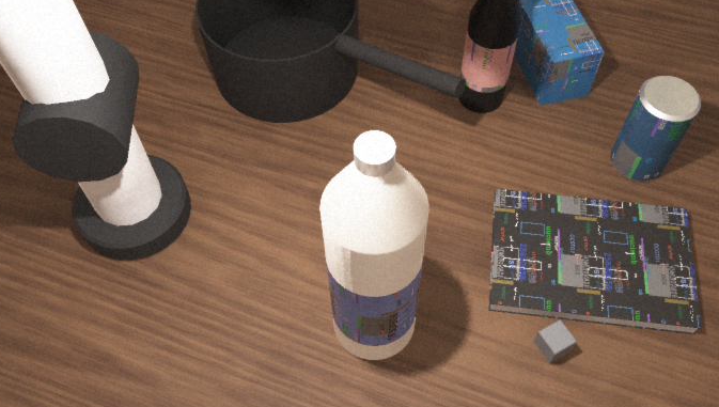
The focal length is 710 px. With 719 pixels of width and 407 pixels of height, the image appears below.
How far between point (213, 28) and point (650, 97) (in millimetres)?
549

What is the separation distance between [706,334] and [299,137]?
1.716 feet

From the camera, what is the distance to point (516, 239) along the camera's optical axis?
80.3 cm

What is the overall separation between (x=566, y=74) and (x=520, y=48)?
0.290ft

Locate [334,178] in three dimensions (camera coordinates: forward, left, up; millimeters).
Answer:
(570, 20, 20)

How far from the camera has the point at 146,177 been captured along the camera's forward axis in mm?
774

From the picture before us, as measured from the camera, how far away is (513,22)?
80.6 cm

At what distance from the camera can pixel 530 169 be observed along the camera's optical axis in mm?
877

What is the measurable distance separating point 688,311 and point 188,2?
0.782m

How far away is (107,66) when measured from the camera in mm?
669

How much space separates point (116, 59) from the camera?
68.2cm

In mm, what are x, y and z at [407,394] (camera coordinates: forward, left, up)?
(727, -49, -196)

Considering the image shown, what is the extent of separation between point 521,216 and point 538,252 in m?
0.050

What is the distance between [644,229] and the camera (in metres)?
0.808

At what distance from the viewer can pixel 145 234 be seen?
2.607ft

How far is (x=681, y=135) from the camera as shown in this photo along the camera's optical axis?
0.789 m

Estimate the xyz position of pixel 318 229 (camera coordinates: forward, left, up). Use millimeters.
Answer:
(835, 47, -30)
